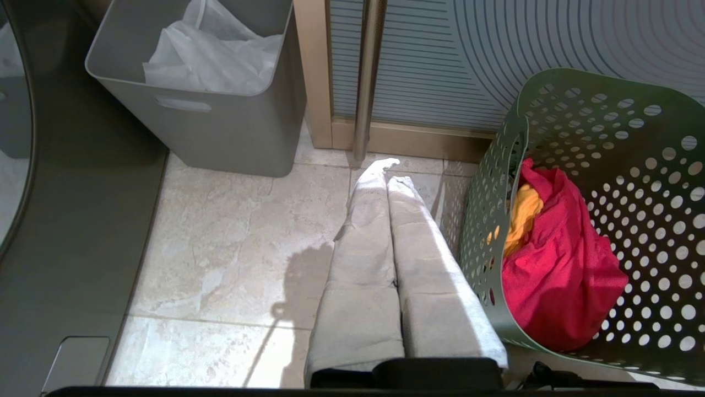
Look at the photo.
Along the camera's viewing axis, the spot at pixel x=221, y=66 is 59.0 cm out.
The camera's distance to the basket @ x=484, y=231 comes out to 54.6 cm.
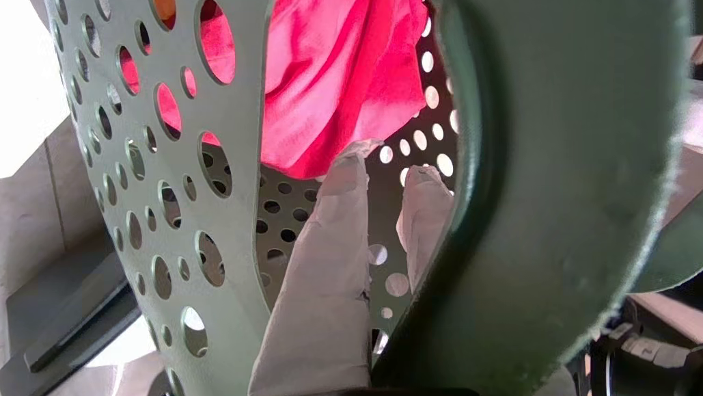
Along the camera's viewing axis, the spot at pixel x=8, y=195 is 48.3 cm out.
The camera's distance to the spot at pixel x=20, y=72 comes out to 42.4 cm.
